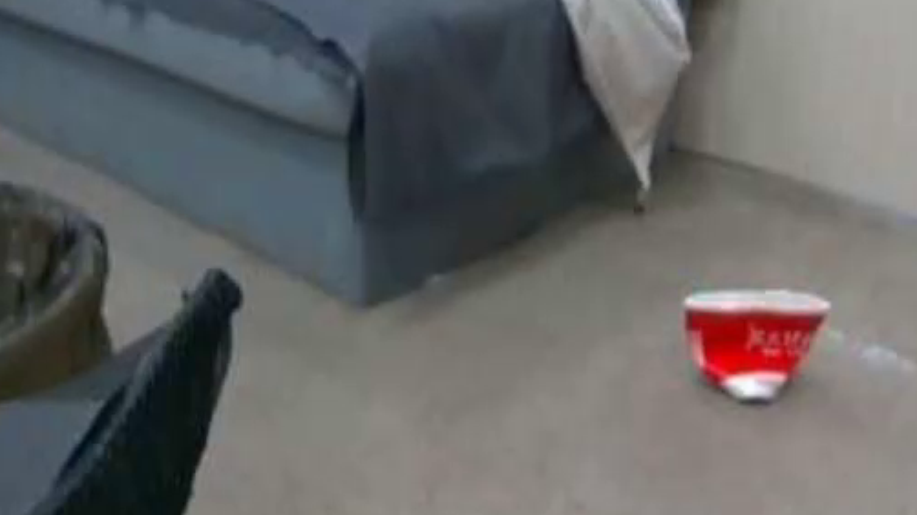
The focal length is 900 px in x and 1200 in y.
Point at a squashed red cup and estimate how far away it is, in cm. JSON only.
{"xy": [749, 338], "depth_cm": 97.4}
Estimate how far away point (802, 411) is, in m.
0.97
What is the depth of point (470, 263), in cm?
124.9
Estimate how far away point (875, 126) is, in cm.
142.7
